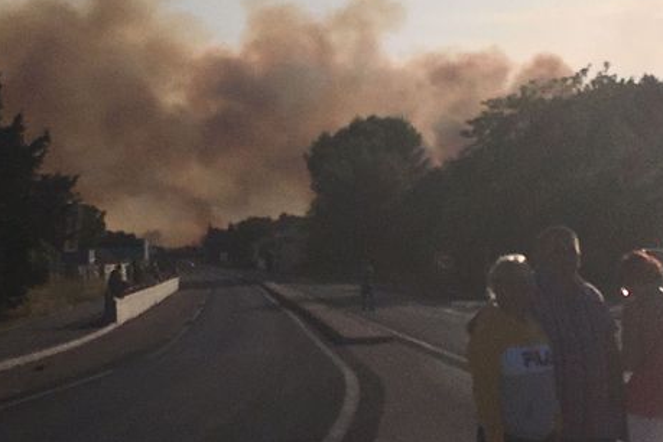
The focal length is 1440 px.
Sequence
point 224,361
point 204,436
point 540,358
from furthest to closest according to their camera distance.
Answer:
point 224,361, point 204,436, point 540,358

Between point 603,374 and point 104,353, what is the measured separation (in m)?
29.4

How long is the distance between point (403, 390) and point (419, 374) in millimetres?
3127

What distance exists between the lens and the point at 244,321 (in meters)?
51.7

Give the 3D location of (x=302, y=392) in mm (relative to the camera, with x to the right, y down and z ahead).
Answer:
(-447, 2650, 22298)

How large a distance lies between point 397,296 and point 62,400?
173 ft

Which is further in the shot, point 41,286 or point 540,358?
point 41,286

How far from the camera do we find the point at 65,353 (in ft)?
117

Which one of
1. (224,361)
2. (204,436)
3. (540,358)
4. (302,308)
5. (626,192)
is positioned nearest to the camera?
(540,358)

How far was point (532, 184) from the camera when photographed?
77270 mm

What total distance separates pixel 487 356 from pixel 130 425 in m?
11.5

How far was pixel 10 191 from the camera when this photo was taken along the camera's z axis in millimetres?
59724

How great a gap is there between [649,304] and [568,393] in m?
0.72

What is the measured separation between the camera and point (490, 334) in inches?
274

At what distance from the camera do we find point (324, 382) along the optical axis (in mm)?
24206

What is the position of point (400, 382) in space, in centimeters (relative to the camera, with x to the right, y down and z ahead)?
(112, 261, 2332)

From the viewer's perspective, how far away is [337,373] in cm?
2613

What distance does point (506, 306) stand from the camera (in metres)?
6.99

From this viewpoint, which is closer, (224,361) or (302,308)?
(224,361)

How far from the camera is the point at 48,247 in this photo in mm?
69910

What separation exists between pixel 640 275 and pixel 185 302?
223 ft

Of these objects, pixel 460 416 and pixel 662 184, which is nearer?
pixel 460 416

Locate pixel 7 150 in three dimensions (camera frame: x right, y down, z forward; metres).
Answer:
(-14.43, -3.12, 64.04)
